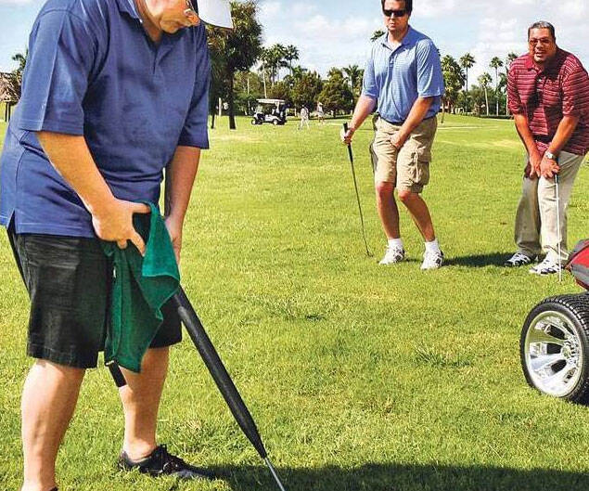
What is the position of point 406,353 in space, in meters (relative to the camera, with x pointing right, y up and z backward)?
(0.68, -0.65, -5.36)

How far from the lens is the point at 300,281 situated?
24.4ft

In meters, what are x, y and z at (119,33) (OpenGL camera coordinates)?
(-0.53, 0.64, -2.69)

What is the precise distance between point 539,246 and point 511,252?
505 millimetres

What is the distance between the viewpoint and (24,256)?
2859 millimetres

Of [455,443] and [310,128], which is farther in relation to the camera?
[310,128]

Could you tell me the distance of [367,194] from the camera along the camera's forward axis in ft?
46.0

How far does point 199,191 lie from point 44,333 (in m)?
12.0

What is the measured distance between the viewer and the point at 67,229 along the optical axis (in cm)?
279

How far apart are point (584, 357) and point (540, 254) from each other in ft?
14.8

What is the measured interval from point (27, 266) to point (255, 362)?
2438mm

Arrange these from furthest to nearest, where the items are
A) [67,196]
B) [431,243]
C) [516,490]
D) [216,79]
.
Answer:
[216,79] > [431,243] > [516,490] > [67,196]

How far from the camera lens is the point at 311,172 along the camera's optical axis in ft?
57.3

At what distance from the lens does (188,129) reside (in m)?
3.21

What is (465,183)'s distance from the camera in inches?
620

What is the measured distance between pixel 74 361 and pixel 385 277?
4.99 m

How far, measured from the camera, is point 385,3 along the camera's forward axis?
7750 millimetres

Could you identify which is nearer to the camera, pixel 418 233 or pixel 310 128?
pixel 418 233

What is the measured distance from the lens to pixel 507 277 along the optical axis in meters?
7.67

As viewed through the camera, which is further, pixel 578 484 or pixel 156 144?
pixel 578 484

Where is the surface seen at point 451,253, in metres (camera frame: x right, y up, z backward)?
(1.57, -0.08, -8.91)

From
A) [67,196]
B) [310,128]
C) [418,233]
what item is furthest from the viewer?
[310,128]

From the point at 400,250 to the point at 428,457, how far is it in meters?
4.60
